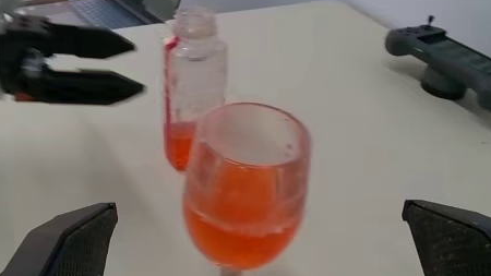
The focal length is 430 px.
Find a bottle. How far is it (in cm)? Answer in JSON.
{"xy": [195, 52], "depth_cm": 36.2}
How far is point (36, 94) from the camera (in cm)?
31.9
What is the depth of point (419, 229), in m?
0.10
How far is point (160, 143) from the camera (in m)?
0.48
